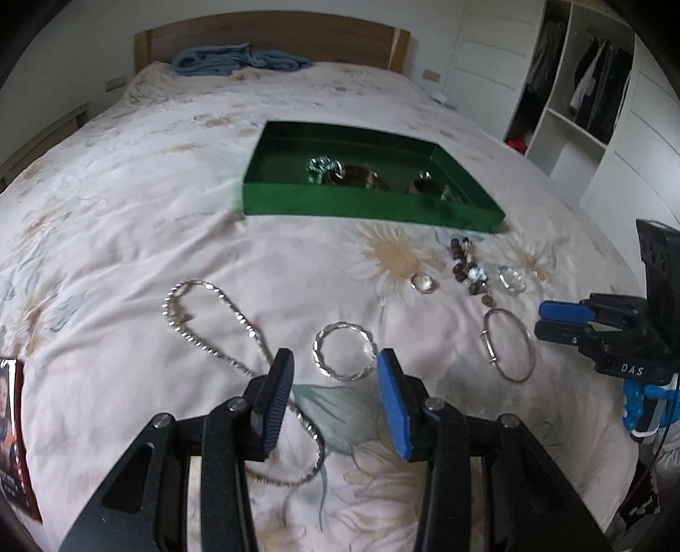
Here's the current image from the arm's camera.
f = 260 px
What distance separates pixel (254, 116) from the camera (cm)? It's 45.2 cm away.
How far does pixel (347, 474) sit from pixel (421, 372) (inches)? They're about 3.2 in apart.
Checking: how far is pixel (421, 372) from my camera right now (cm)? I'd estimate 15.9 cm.
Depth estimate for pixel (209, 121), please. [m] Looks like 0.425 m.
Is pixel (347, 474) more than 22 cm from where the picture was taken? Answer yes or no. No.
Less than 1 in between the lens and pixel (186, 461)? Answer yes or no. No.
